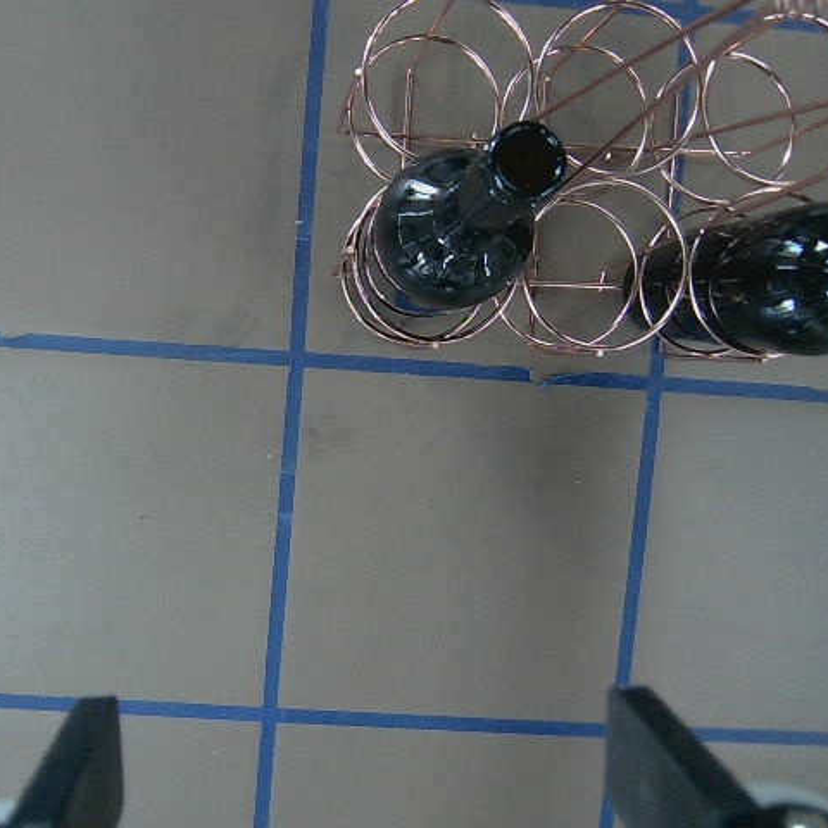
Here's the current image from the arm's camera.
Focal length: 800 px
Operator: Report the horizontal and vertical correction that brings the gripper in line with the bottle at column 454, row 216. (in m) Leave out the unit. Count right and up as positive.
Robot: (0.051, 0.124)
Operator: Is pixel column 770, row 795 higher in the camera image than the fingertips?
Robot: no
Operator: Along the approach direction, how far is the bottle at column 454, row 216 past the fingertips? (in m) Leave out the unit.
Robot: 0.179
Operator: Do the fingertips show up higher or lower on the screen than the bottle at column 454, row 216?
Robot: lower
